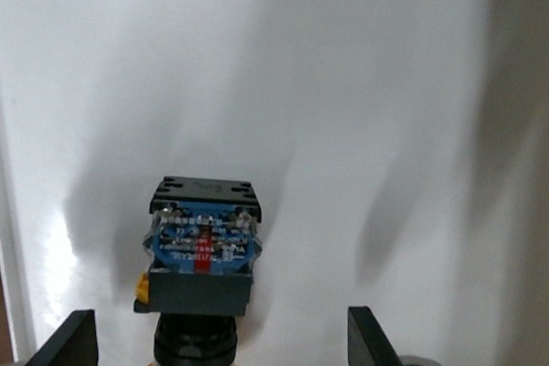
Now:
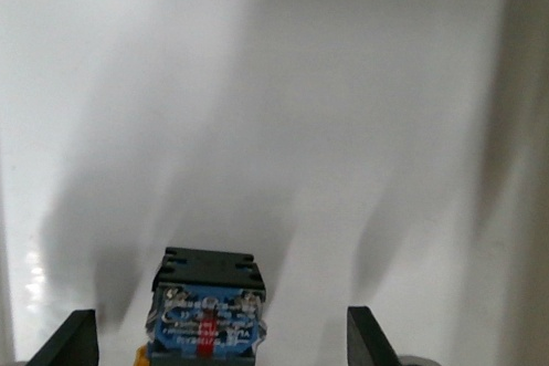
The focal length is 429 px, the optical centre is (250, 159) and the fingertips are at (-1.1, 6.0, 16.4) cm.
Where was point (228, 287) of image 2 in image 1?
[221, 203]
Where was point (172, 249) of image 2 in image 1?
[170, 177]
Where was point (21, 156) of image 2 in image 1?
[21, 87]
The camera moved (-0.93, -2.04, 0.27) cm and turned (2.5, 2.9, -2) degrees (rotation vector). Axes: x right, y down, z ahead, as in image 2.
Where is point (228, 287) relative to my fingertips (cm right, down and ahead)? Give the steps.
Same point in image 1: (221, 203)
Lens distortion: small
With the camera's turn undone = (221, 203) rotated by (-2.5, -2.9, 2) degrees = (197, 221)
Parallax in y = 221 - 287 = -66 px
Pixels from centre = 221 - 159 = 62 px
Depth = (focal length × move down - pixels from centre × move ahead) / parallax = (429 × (-2.04) - 62 × 0.27) / (-66) = (-875.16 - 16.74) / (-66) = -891.9 / (-66) = 13.5 cm
Right of the camera = (x - centre x) × depth / focal length = (228 - 250) × 13.5 / 429 = -0.7 cm
Down from the camera = (y - centre y) × depth / focal length = (287 - 159) × 13.5 / 429 = 4.0 cm
Offset = (right, down, depth) - fingertips = (-0.7, 4.0, 13.5) - (-1.1, 6.0, 16.4) = (0.4, -2.0, -2.9) cm
Between the fingers? no
